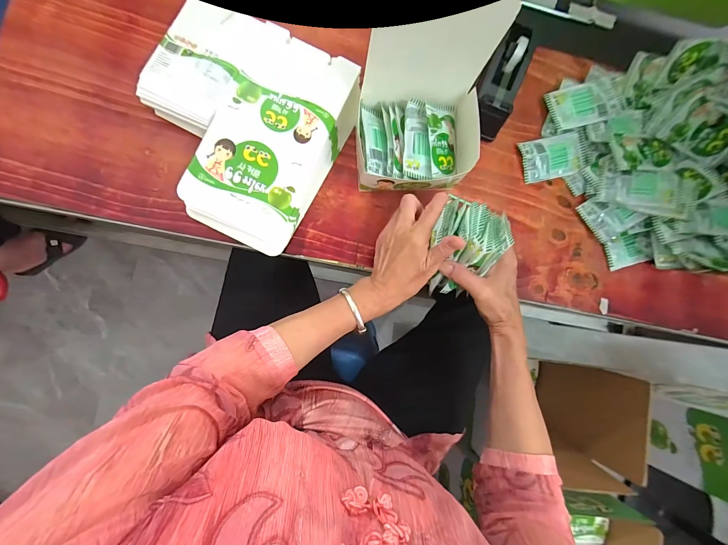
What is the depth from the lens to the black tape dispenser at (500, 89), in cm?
46.2
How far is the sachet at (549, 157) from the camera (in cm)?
49.7
